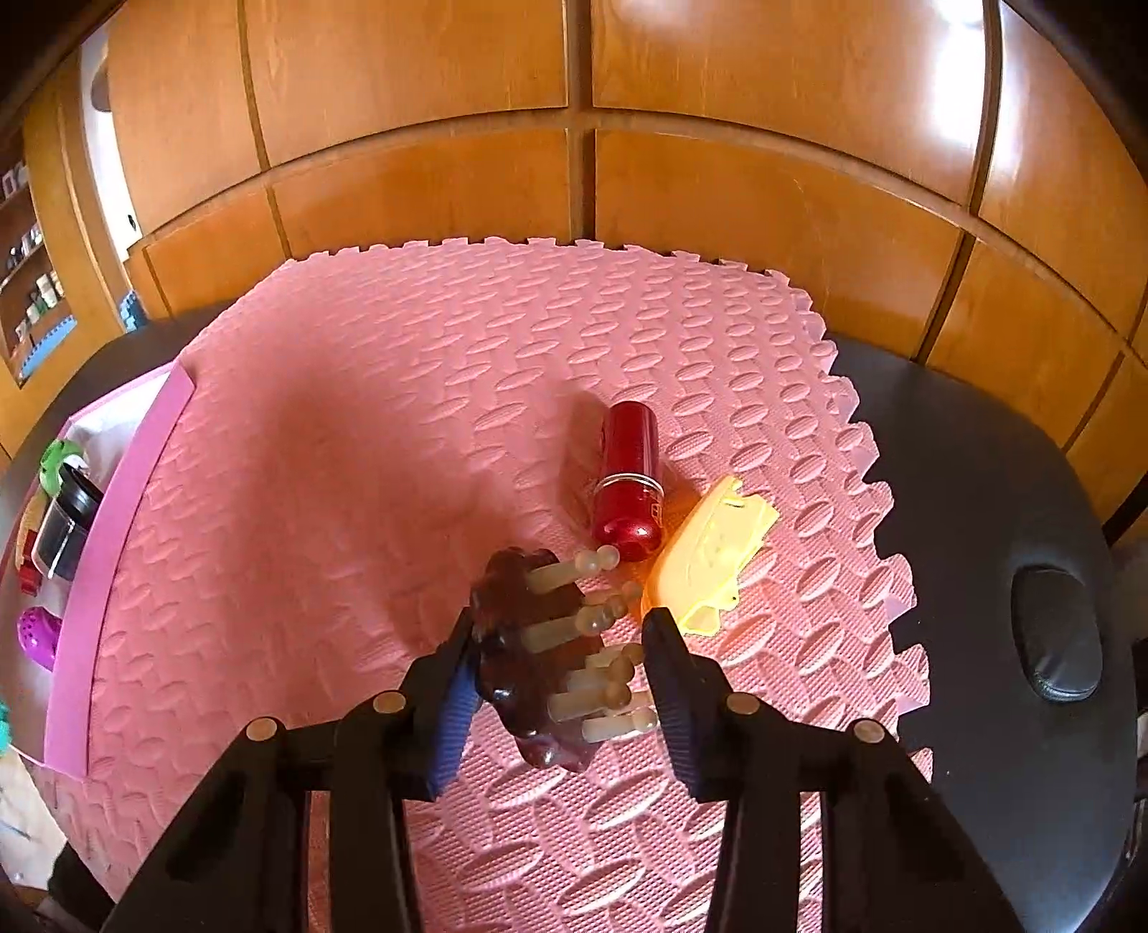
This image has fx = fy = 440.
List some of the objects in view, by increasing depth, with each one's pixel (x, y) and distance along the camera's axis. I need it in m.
1. yellow plastic toy: [694, 575], 0.137 m
2. red lipstick tube: [628, 497], 0.158 m

